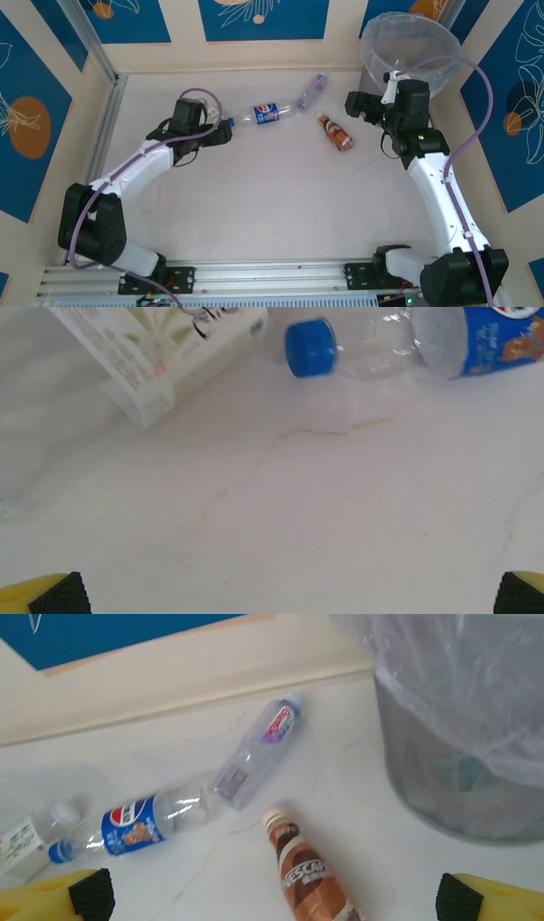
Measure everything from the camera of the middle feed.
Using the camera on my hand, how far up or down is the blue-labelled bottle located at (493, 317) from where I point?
3.3 cm up
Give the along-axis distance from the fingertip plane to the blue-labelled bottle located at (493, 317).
roughly 16.8 cm
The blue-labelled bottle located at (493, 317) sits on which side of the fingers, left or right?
right
